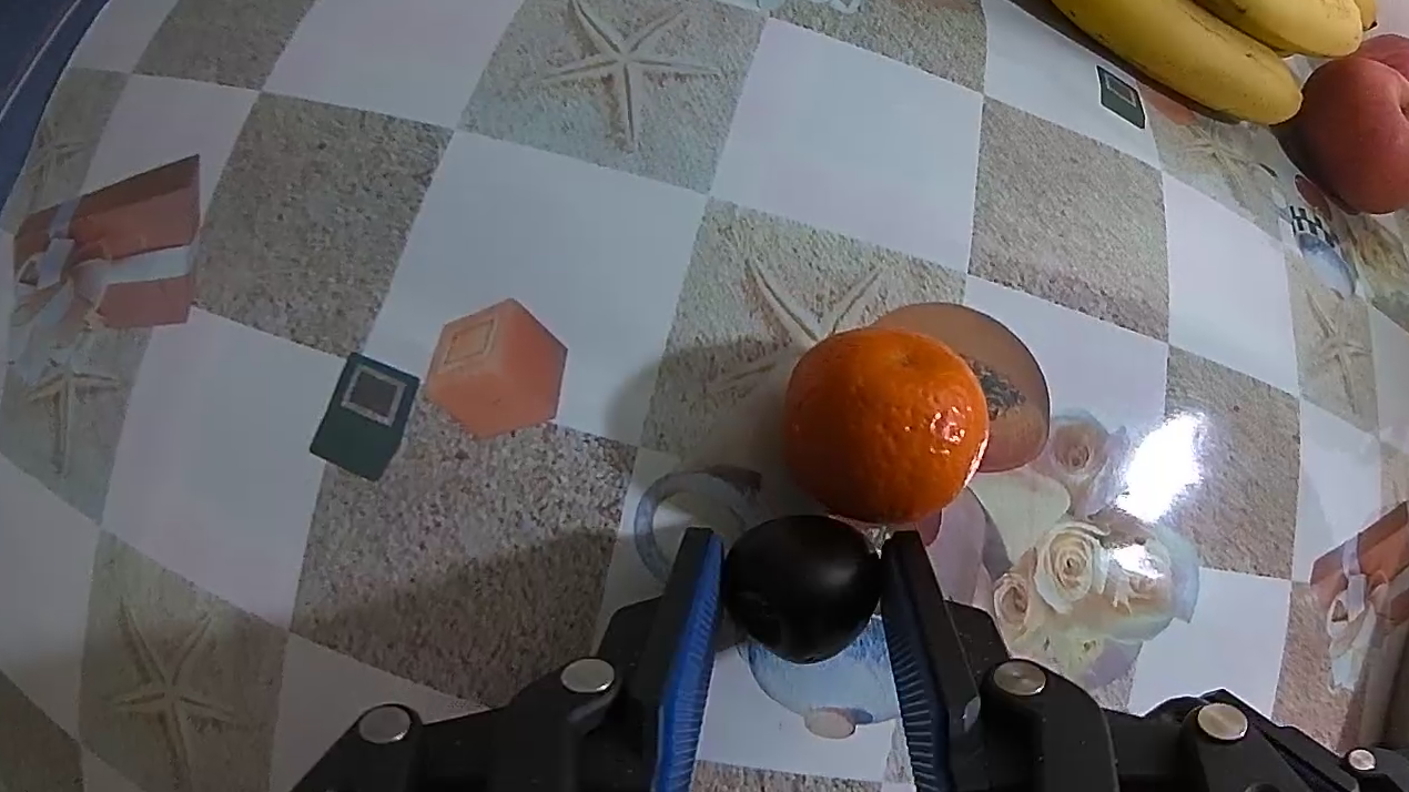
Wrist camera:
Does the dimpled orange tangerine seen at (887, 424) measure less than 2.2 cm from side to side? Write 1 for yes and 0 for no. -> 0
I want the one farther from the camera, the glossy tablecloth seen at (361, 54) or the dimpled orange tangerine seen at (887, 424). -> The glossy tablecloth
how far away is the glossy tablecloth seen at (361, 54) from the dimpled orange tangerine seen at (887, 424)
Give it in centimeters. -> Roughly 16.7 cm
